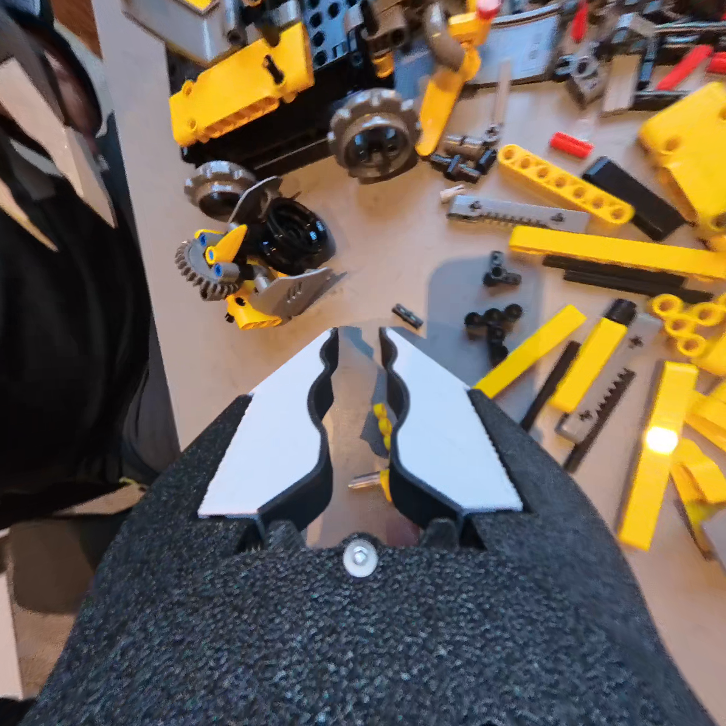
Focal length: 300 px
Measure the straight-line distance from pixel (56,380) to pixel (561,519). (in metres) About 0.396 meters.
how far away is pixel (56,380) from the camera in this shot
(in metres) About 0.285 meters.
Depth of pixel (104,26) from the viewer? (in metres) About 0.217 meters.
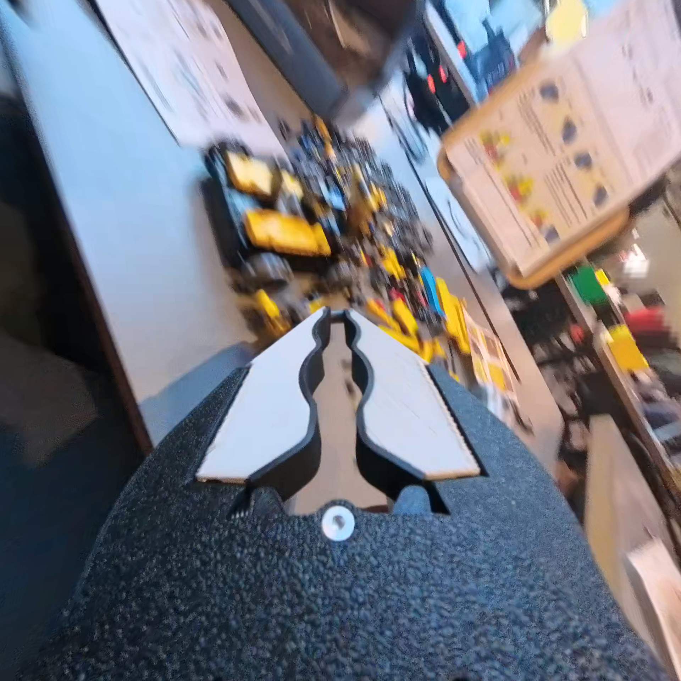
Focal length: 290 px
Measure the straight-line distance from pixel (500,93) to pixel (664,572). (in metres) About 0.714 meters.
how far away is pixel (233,177) from the camera in this shot
(in metres) About 0.208 meters.
Depth of pixel (149,128) from the viewer? (in metres) About 0.221 meters.
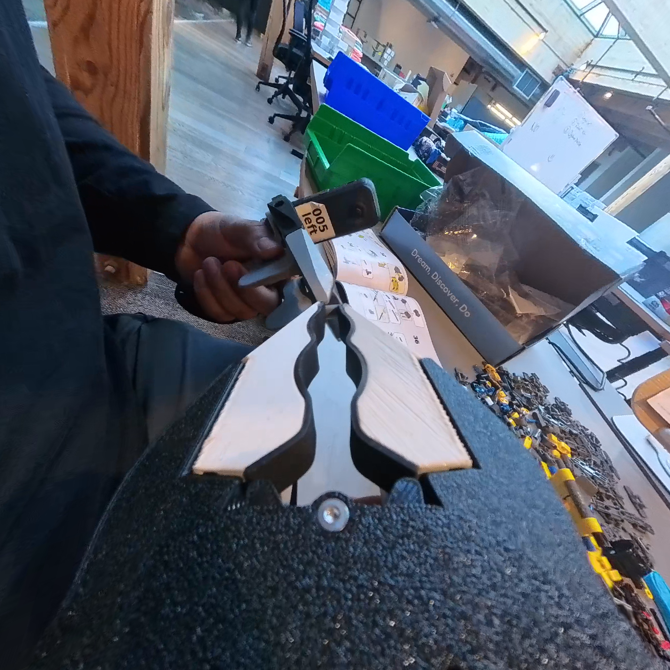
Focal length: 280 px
Measure the straight-line distance from pixel (24,495) to pixel (561,90). (in metres) About 3.558 meters.
how far away is pixel (561,90) from the camera in this shot
(in metres) About 2.268 meters.
Depth of pixel (225,360) from the viewer? (in metres) About 0.352 meters.
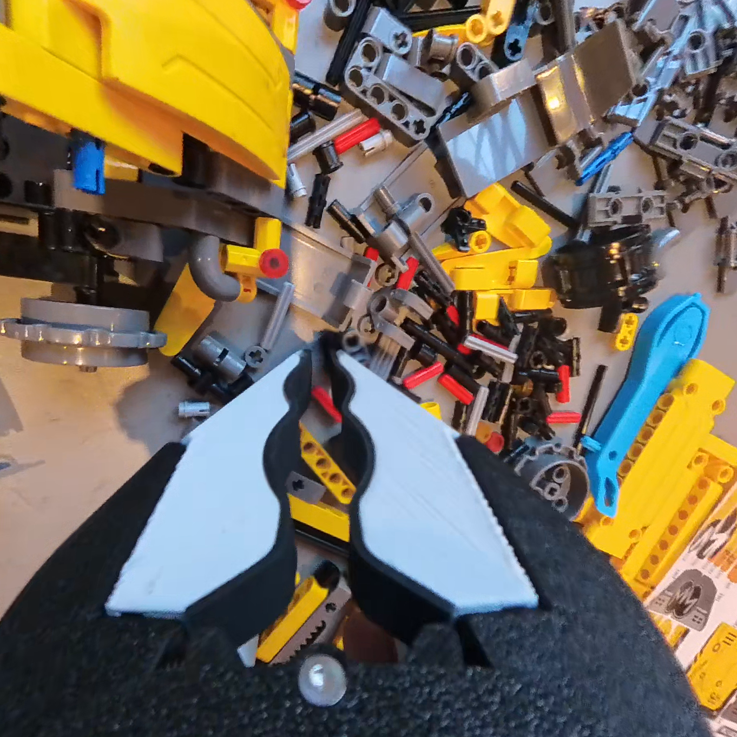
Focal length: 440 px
Measure the straight-line distance from pixel (165,118) to pixel (327,218). (in metres) About 0.073 meters.
how far away is pixel (472,275) from the camera in this shot
(in metres) About 0.163 meters.
Depth of pixel (1,147) from the viewer? (in metres) About 0.057 meters.
